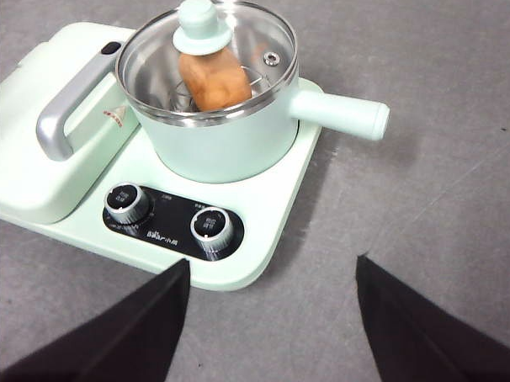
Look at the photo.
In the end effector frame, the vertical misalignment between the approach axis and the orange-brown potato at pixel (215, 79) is 1.3 inches up.
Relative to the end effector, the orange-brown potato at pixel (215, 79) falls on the left.
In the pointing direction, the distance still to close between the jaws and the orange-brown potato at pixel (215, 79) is 9.1 inches.
